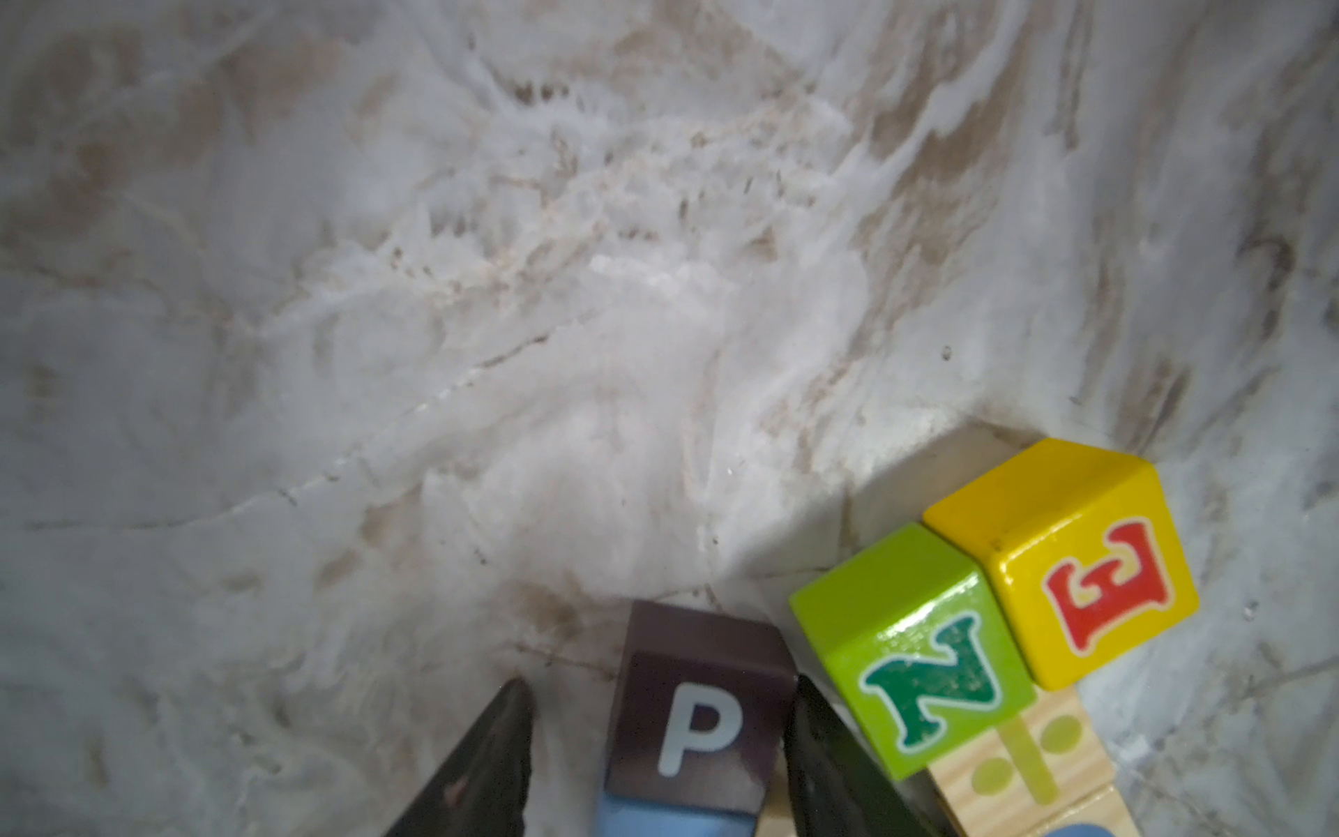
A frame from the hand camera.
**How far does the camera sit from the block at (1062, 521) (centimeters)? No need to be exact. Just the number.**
8

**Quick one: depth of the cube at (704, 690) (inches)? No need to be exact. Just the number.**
3

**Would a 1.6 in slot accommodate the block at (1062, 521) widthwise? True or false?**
true

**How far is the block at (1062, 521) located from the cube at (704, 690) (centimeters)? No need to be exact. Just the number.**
6

